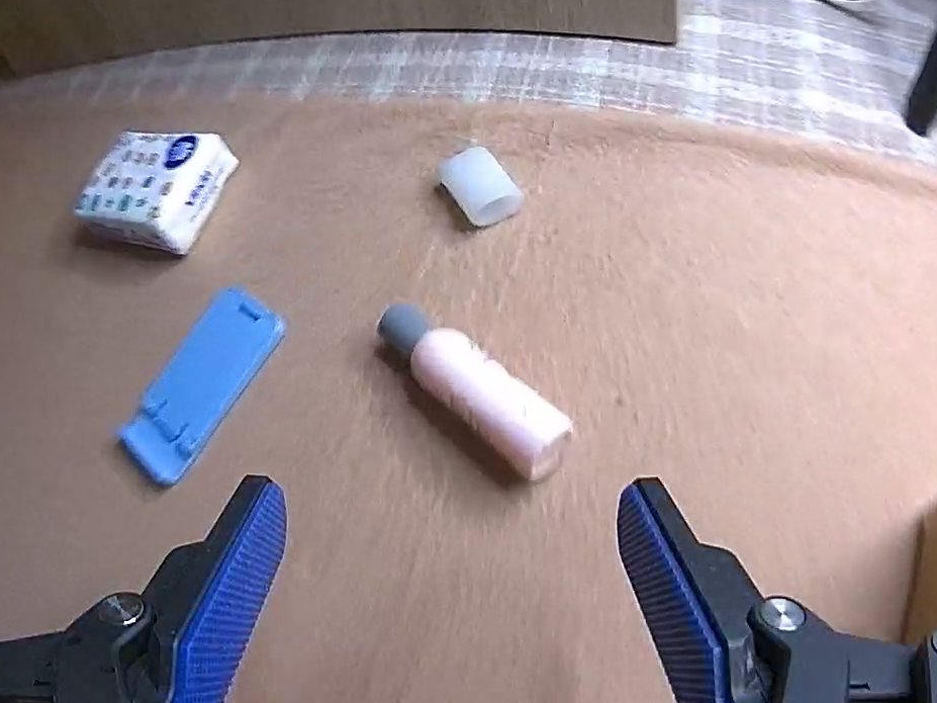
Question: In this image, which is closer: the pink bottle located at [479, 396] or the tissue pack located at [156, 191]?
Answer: The pink bottle is in front.

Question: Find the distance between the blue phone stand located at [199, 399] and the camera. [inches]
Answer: 8.3 inches, roughly.

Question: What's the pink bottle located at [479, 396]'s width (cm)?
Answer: roughly 1.8 centimeters

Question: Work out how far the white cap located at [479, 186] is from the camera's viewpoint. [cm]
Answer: I'd estimate 21.0 centimeters.

